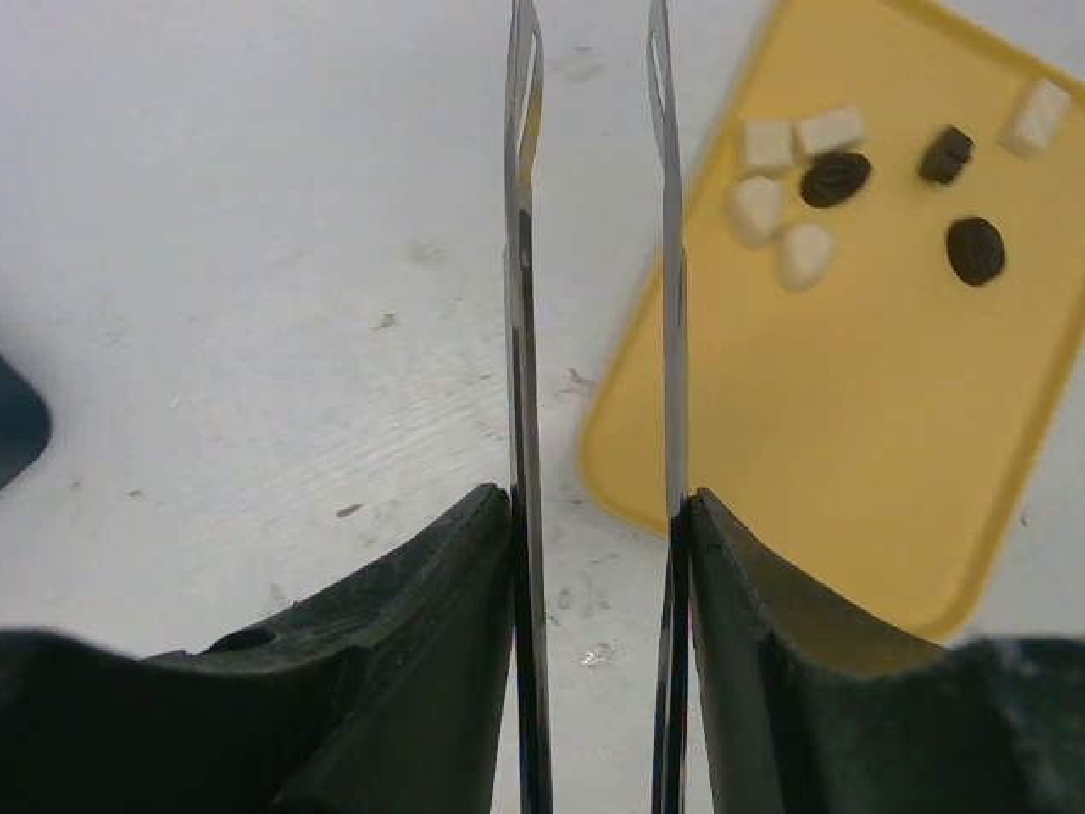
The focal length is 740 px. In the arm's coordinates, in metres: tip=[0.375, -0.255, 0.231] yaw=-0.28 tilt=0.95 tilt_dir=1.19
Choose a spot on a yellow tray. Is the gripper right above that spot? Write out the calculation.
Yellow tray: at (877, 382)
Where the gripper would land: (555, 475)
Gap right in the image ≈ 0.165 m
Gap up in the image ≈ 0.049 m
Image right, in the arm's axes = (cos(yaw), sin(yaw)) = (cos(-0.28), sin(-0.28)) = (0.961, -0.276)
Image up, in the arm's axes = (-sin(yaw), cos(yaw)) = (0.276, 0.961)
Move = gap right · image right + gap up · image up = 0.165 · (0.961, -0.276) + 0.049 · (0.276, 0.961) = (0.172, 0.002) m
New position = tip + move = (0.375, -0.255) + (0.172, 0.002) = (0.547, -0.253) m
Distance to move = √(0.172² + 0.002²) = 0.172 m
Lined up (within 0.02 m)? 0.172 ≥ 0.02, so no
